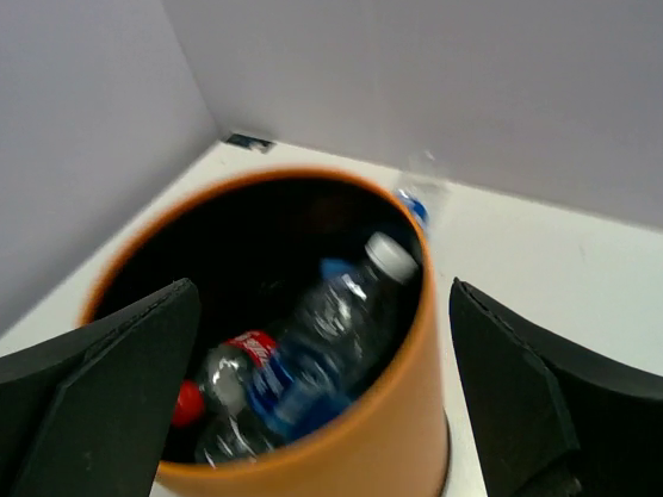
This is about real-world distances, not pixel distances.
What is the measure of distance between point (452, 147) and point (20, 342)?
657mm

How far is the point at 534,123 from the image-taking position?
0.56m

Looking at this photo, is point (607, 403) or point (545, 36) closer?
point (607, 403)

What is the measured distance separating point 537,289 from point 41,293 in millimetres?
720

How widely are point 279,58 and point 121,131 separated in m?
0.29

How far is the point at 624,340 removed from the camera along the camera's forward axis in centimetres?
48.1

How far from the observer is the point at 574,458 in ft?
0.23

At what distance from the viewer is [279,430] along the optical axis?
317 mm

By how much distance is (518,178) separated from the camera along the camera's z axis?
626 millimetres

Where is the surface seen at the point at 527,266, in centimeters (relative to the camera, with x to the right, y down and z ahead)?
(24.1, 2.2, 56.7)

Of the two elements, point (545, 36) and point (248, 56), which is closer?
point (545, 36)

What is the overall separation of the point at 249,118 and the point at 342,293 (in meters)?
0.62

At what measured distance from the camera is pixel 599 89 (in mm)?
493

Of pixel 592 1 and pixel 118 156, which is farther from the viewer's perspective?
pixel 118 156

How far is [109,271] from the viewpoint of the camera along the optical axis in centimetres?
31.7

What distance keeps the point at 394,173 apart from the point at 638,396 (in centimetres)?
68.9

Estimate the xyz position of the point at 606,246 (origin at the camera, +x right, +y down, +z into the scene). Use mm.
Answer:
(339, -3, 564)

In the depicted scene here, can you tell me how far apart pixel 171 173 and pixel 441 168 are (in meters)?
0.50

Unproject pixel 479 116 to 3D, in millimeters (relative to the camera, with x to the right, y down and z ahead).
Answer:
(192, -171, 594)

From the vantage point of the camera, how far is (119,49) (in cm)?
72.4

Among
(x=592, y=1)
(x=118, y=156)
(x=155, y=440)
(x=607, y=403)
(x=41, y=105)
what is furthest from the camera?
(x=118, y=156)

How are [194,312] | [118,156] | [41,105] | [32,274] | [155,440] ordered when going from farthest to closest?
[118,156] → [32,274] → [41,105] → [194,312] → [155,440]

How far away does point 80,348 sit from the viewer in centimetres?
9.1
